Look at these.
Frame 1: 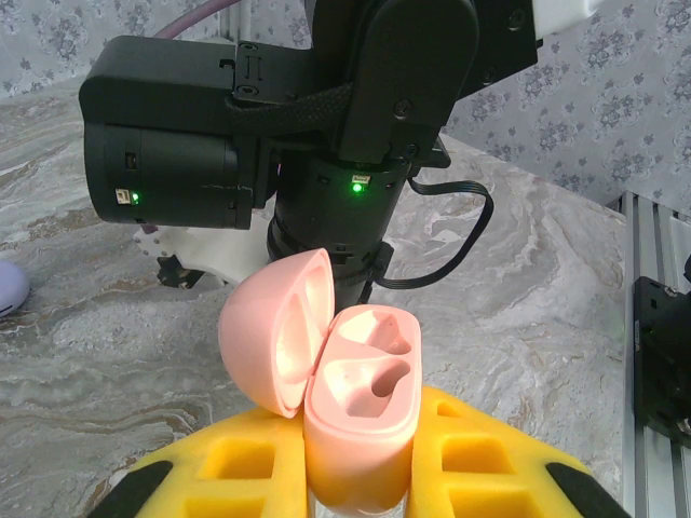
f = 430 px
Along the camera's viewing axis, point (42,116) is 47.1 cm out.
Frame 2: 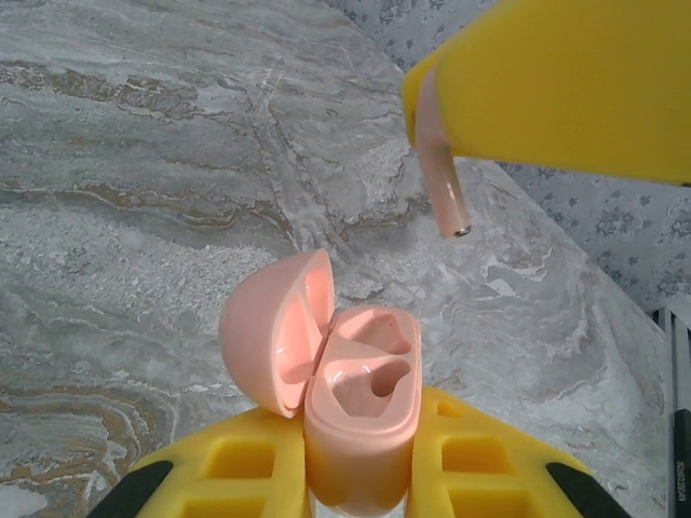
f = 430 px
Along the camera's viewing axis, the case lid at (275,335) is 6.6 cm out.
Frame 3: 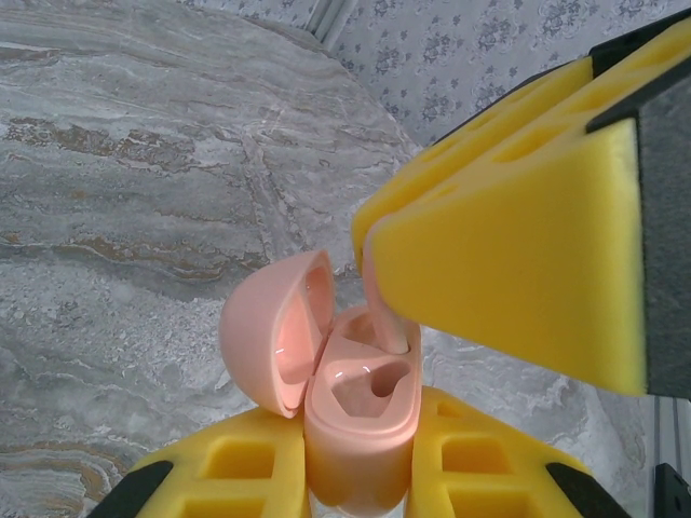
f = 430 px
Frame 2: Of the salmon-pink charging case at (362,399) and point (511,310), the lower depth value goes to the salmon-pink charging case at (362,399).
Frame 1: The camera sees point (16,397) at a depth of 26.6 cm.
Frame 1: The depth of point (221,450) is 6.7 cm.
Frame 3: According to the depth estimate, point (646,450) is 43.2 cm from the camera.
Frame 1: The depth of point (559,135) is 64.3 cm.
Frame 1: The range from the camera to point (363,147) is 14.3 cm.
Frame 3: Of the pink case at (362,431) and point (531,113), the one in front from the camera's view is the pink case at (362,431).
